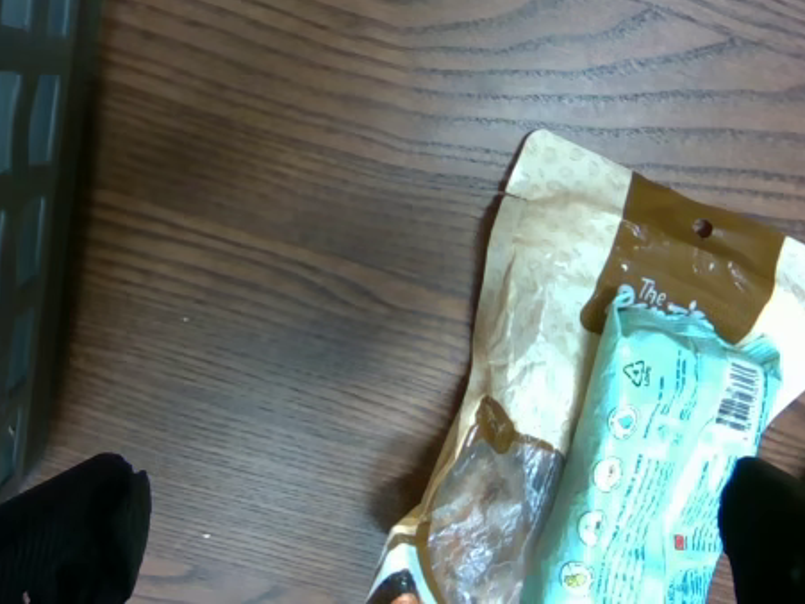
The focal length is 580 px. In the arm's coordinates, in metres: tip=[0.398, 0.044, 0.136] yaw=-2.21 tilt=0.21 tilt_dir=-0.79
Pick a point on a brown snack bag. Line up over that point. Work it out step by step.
Brown snack bag: at (604, 240)
Going straight down, the gripper lands at: (402, 278)
Error right in the image ≈ 0.074 m
Error up in the image ≈ 0.019 m
Image right, in the arm's axes = (cos(yaw), sin(yaw)) = (cos(-2.21), sin(-2.21)) = (-0.597, -0.803)
Image up, in the arm's axes = (-sin(yaw), cos(yaw)) = (0.803, -0.597)
Move = error right × image right + error up × image up = 0.074 × (-0.597, -0.803) + 0.019 × (0.803, -0.597) = (-0.029, -0.071) m
Target = tip + move = (0.398, 0.044) + (-0.029, -0.071) = (0.369, -0.027) m
Distance to move = √((-0.029)² + (-0.071)²) = 0.077 m
Lined up before the move (within 0.02 m)? 0.077 ≥ 0.02, so no
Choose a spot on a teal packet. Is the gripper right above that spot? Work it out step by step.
Teal packet: at (680, 397)
Going straight down, the gripper lands at: (402, 278)
Error right in the image ≈ 0.099 m
Error up in the image ≈ -0.032 m
Image right, in the arm's axes = (cos(yaw), sin(yaw)) = (cos(-2.21), sin(-2.21)) = (-0.597, -0.803)
Image up, in the arm's axes = (-sin(yaw), cos(yaw)) = (0.803, -0.597)
Move = error right × image right + error up × image up = 0.099 × (-0.597, -0.803) + (-0.032) × (0.803, -0.597) = (-0.085, -0.060) m
Target = tip + move = (0.398, 0.044) + (-0.085, -0.060) = (0.313, -0.016) m
Distance to move = √((-0.085)² + (-0.060)²) = 0.104 m
Lined up (within 0.02 m)? 0.104 ≥ 0.02, so no
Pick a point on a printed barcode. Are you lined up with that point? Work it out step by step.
Printed barcode: at (736, 410)
Going straight down, the gripper lands at: (402, 278)
Error right in the image ≈ 0.123 m
Error up in the image ≈ -0.040 m
Image right, in the arm's axes = (cos(yaw), sin(yaw)) = (cos(-2.21), sin(-2.21)) = (-0.597, -0.803)
Image up, in the arm's axes = (-sin(yaw), cos(yaw)) = (0.803, -0.597)
Move = error right × image right + error up × image up = 0.123 × (-0.597, -0.803) + (-0.040) × (0.803, -0.597) = (-0.106, -0.075) m
Target = tip + move = (0.398, 0.044) + (-0.106, -0.075) = (0.292, -0.031) m
Distance to move = √((-0.106)² + (-0.075)²) = 0.130 m
Lined up (within 0.02 m)? 0.130 ≥ 0.02, so no
